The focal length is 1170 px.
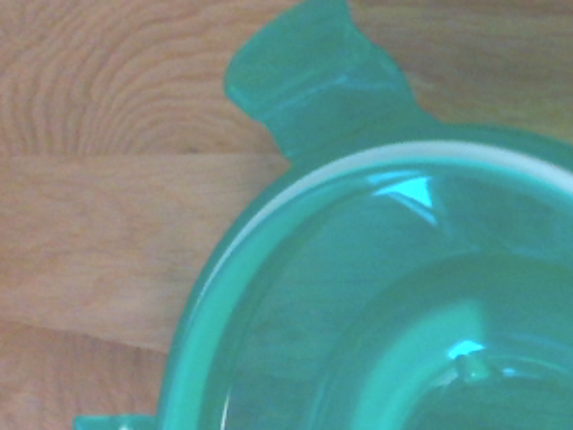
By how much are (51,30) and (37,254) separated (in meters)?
0.065

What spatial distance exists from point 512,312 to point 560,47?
0.046 meters

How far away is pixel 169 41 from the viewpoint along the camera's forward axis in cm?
29.2

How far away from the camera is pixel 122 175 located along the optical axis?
31.3cm

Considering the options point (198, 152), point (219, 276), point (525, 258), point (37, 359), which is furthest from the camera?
point (37, 359)

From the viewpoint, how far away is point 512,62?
20.6 centimetres

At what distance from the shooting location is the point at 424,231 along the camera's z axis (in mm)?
204

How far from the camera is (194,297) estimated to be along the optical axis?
0.231 meters

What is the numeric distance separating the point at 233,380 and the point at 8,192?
0.145 meters

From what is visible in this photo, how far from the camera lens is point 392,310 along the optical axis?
21.8 centimetres

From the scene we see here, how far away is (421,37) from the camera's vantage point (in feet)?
0.732

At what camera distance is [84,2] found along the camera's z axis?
32.2cm

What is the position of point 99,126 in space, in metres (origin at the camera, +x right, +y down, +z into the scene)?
(-0.049, -0.023, 0.320)

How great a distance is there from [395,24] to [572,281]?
0.069 metres

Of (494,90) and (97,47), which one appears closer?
(494,90)

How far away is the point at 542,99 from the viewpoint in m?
0.201

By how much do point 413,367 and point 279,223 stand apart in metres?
0.038

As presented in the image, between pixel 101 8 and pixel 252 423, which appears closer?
pixel 252 423

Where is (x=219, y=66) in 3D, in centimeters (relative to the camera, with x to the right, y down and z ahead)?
(-1.5, -3.5, 27.6)

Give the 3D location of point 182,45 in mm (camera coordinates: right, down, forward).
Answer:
(-25, -41, 288)

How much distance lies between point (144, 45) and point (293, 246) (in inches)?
3.96

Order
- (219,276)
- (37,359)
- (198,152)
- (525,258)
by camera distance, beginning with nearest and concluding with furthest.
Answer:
1. (525,258)
2. (219,276)
3. (198,152)
4. (37,359)

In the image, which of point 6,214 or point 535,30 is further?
point 6,214
